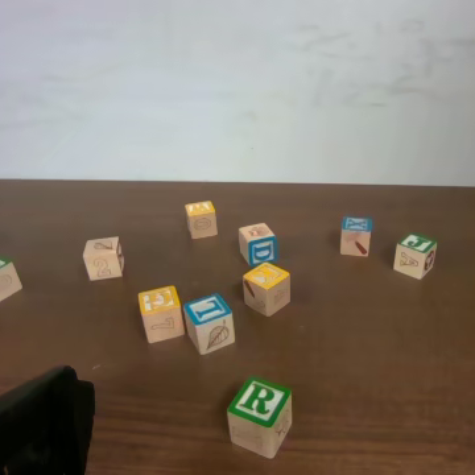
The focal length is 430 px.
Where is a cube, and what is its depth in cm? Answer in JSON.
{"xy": [209, 318], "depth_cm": 32.6}
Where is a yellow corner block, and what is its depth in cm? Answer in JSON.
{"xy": [158, 298], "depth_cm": 34.6}
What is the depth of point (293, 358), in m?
0.330
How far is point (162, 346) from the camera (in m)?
0.343
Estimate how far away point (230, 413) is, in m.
0.255
